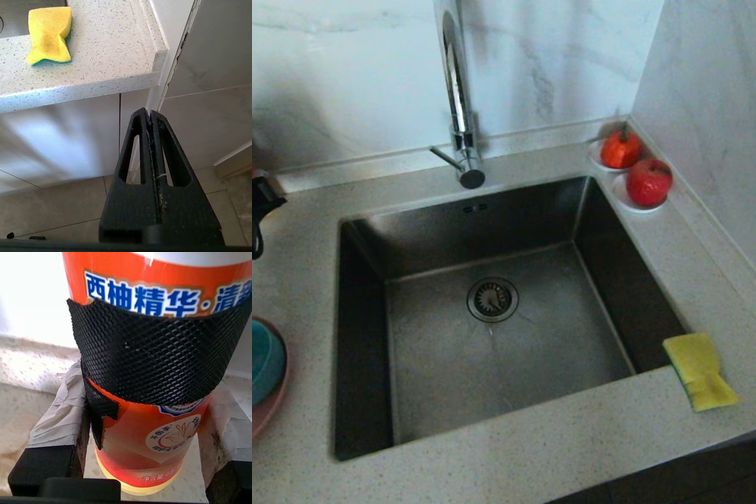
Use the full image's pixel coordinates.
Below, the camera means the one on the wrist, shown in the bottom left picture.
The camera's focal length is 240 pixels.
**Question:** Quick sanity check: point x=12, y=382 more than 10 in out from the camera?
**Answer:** no

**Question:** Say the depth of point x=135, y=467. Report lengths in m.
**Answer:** 0.112 m

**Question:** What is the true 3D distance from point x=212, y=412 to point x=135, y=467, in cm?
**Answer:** 4.4 cm

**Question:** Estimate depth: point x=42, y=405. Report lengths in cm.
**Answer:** 18.8 cm

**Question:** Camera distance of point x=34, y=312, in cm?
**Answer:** 14.4 cm

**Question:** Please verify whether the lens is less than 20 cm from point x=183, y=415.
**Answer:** yes

